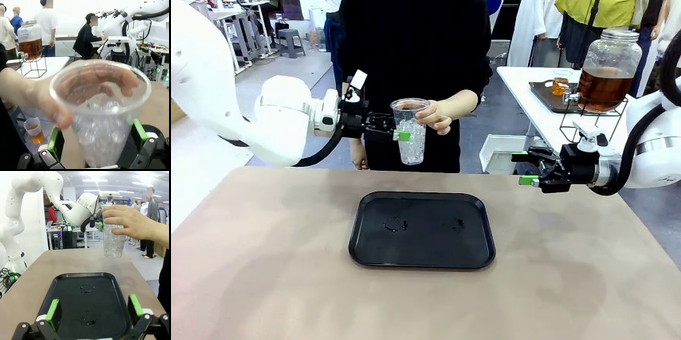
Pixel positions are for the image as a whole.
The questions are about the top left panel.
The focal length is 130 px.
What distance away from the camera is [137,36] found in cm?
241.8

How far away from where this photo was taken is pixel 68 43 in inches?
142.28

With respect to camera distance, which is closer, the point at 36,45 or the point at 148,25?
the point at 36,45

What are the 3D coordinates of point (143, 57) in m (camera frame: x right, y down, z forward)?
(1.107, -0.518, 2.192)

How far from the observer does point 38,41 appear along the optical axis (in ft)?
2.420

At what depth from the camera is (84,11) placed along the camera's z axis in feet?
10.479

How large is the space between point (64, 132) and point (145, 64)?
88.66 inches

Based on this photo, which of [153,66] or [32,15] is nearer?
[153,66]

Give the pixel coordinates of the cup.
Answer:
(101,109)

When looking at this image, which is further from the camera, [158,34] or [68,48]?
[68,48]

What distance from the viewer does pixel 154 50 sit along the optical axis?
6.841 ft

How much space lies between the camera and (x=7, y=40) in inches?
68.13

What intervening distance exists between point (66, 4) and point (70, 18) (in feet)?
1.436

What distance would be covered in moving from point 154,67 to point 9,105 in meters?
2.716

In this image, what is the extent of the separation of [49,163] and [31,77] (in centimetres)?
79.7

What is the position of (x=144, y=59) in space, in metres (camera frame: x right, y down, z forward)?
(1.116, -0.496, 2.182)

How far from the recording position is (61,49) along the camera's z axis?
372.2 centimetres

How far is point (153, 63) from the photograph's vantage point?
8.224ft
